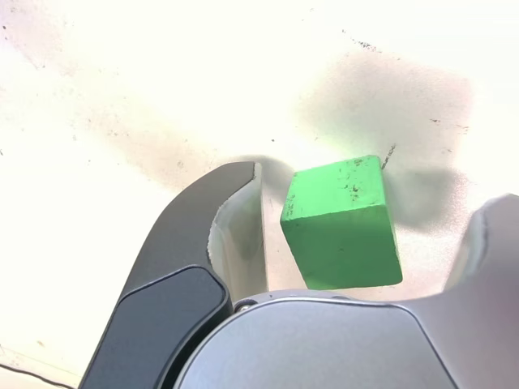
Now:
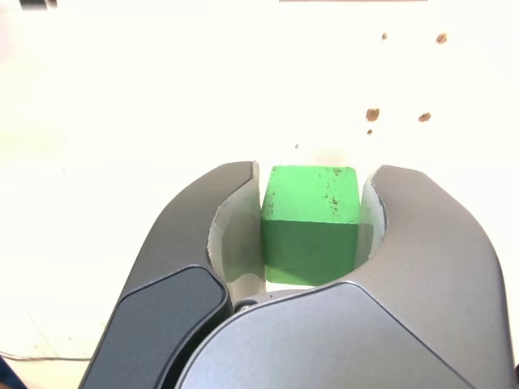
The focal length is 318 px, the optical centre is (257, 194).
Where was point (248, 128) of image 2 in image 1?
[309, 161]
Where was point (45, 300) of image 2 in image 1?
out of view
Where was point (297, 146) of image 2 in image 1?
hidden
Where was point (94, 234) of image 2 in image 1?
[39, 242]
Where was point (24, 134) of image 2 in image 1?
out of view
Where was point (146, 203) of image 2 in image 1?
[117, 224]
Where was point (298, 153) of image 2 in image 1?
hidden
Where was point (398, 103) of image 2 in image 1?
out of view
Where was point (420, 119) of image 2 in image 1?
out of view
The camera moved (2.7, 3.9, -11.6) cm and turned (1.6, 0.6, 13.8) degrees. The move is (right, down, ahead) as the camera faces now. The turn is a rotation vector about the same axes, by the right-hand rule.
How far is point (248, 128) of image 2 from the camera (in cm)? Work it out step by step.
In image 1: (309, 161)
Lens distortion: small
Corrected for the turn = (309, 161) rotated by (-1.6, -0.6, -13.8) degrees = (297, 159)
Disparity in x = 297 - 248 = 49 px
Pixels from centre = 297 - 257 = 40 px
Depth = (focal length * move right - pixels from centre * move ahead) / disparity = (318 * 2.7 - 40 * (-11.6)) / 49 = (858.6 - (-464)) / 49 = 1322.6 / 49 = 27.0 cm
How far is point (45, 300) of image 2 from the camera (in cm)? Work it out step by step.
In image 1: out of view, so can't triangulate
Estimated depth: about 44.0 cm
